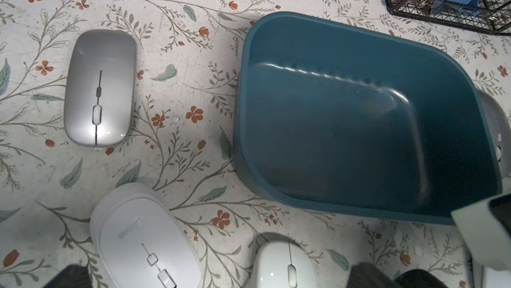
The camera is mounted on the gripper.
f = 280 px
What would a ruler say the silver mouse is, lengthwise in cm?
10.4 cm
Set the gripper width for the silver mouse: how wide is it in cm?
5.5 cm
